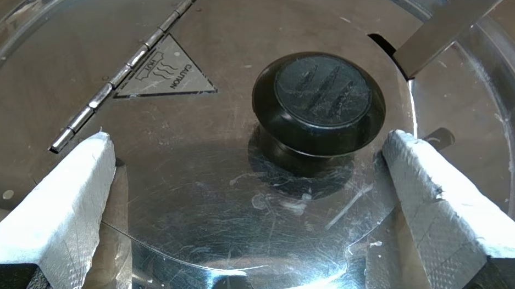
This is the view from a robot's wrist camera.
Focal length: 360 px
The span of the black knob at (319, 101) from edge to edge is 0.043 metres.
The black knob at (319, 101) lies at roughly 0.115 metres from the camera.
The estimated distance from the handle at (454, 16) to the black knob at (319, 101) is 0.075 metres.
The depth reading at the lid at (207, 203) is 0.123 metres.
